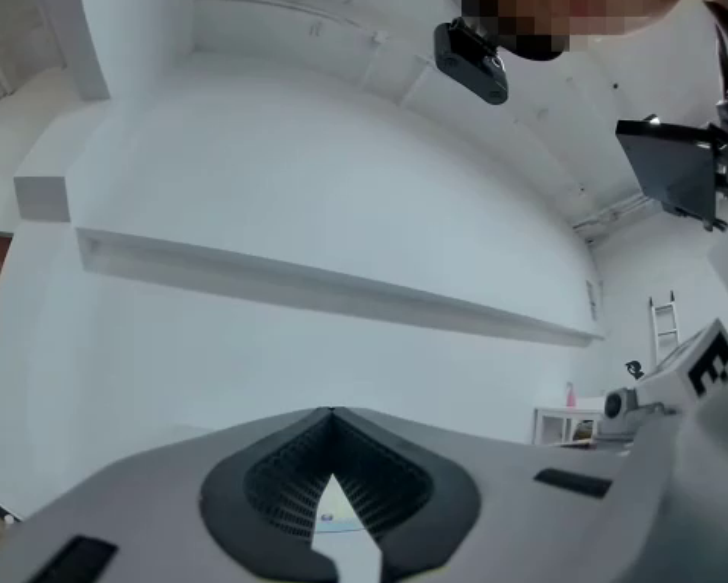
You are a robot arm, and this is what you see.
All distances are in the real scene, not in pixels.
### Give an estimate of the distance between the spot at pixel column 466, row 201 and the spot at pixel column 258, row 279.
152.5 cm

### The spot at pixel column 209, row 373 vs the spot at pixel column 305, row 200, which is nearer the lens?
The spot at pixel column 209, row 373

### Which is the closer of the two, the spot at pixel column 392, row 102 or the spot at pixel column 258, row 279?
The spot at pixel column 258, row 279

